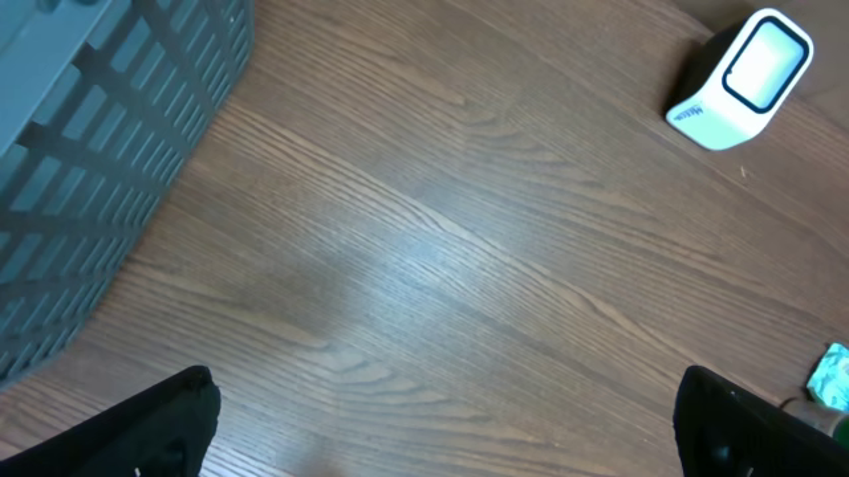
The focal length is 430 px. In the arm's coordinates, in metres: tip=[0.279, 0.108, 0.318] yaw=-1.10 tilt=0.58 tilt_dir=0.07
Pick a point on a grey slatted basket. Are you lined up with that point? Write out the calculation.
Grey slatted basket: at (122, 68)
Going straight down, the gripper lands at: (338, 297)
Offset right in the picture ≈ -0.111 m
Offset up in the picture ≈ 0.116 m
Picture right, in the arm's axes = (cos(yaw), sin(yaw)) = (cos(-1.10), sin(-1.10)) = (0.454, -0.891)
Picture up, in the arm's axes = (-sin(yaw), cos(yaw)) = (0.891, 0.454)
Move = offset right × picture right + offset up × picture up = -0.111 × (0.454, -0.891) + 0.116 × (0.891, 0.454) = (0.053, 0.152) m
Goal = tip + move = (0.279, 0.108) + (0.053, 0.152) = (0.332, 0.260) m
Length of the move = √(0.053² + 0.152²) = 0.161 m
Lined up (within 0.02 m)? 0.161 ≥ 0.02, so no
